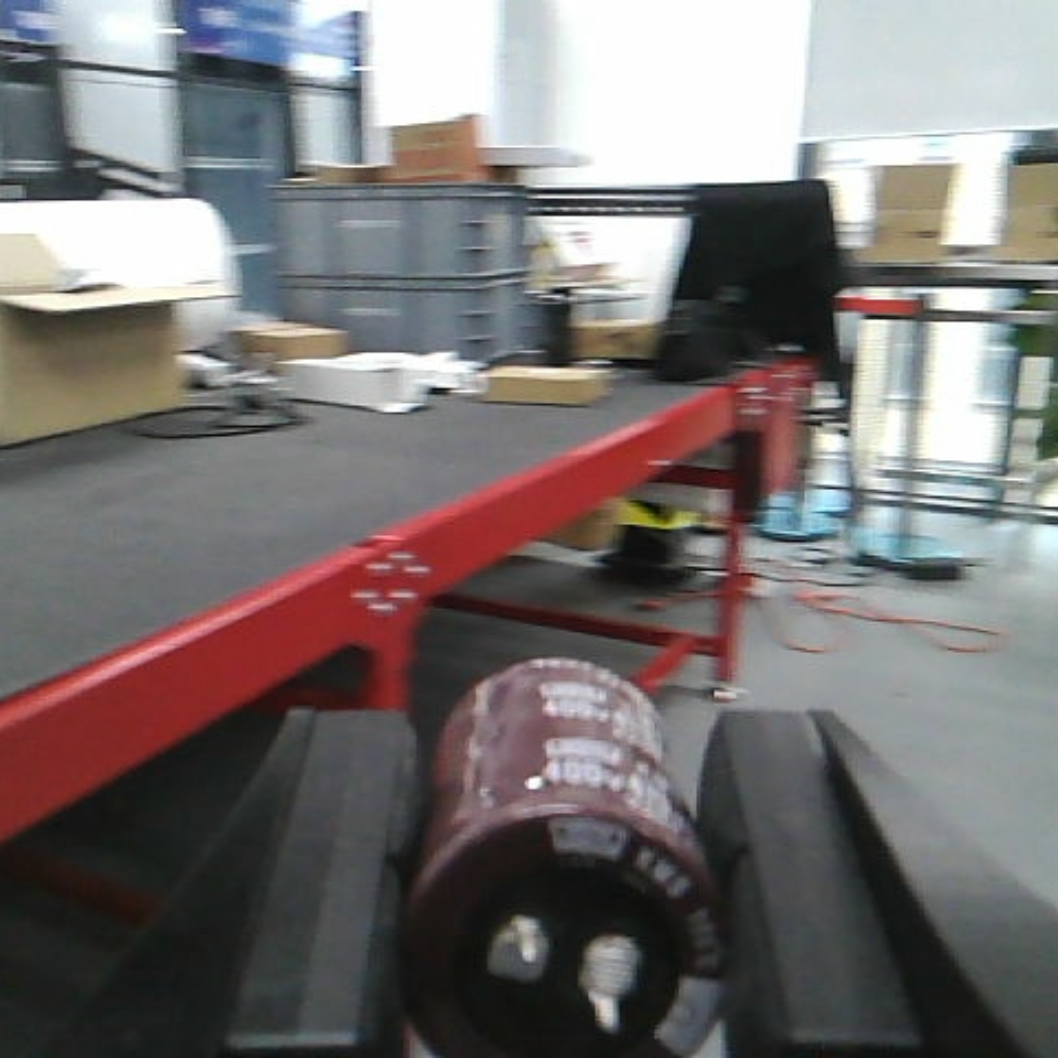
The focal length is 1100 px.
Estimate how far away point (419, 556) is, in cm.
137.3
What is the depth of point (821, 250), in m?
2.494
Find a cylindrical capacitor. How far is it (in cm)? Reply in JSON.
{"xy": [560, 803], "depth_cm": 10.3}
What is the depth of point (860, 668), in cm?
257.9
